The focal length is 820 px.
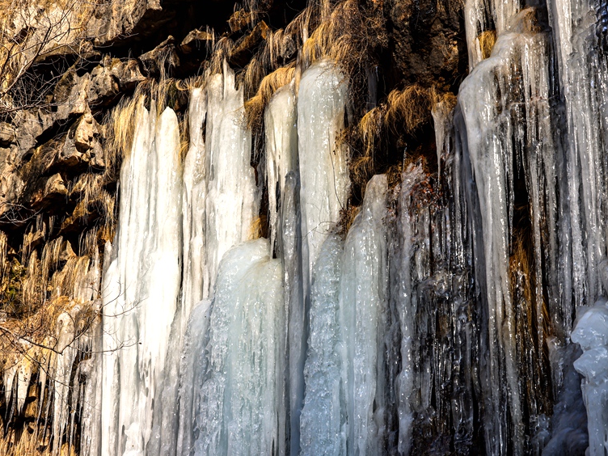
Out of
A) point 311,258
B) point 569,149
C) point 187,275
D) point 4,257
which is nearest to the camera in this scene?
point 569,149

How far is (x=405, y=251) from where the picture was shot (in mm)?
6129

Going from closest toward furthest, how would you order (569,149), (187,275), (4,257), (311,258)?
(569,149) → (311,258) → (187,275) → (4,257)

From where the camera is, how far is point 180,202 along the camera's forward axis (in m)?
9.65

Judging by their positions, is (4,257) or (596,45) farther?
(4,257)

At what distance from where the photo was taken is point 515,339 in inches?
201

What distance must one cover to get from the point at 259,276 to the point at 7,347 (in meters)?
4.21

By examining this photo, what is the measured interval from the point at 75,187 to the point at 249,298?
14.9ft

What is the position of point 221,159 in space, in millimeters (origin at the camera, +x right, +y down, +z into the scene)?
(-890, -734, 8857)

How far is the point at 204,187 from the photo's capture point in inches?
362

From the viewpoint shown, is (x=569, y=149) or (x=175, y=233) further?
(x=175, y=233)

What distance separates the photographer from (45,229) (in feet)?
37.0

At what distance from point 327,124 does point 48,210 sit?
17.2 ft

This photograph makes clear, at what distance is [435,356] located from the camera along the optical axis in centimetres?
570

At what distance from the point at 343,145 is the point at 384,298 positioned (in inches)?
70.2

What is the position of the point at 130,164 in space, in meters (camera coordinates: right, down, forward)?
(-2.17, -0.80, 10.35)

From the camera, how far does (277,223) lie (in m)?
7.77

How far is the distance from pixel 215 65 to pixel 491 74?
4.99m

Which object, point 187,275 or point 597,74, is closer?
point 597,74

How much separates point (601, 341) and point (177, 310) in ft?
17.5

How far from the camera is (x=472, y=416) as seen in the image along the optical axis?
5485 mm

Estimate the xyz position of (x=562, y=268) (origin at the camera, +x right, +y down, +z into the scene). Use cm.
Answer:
(160, 25, 508)

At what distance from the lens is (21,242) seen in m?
11.5
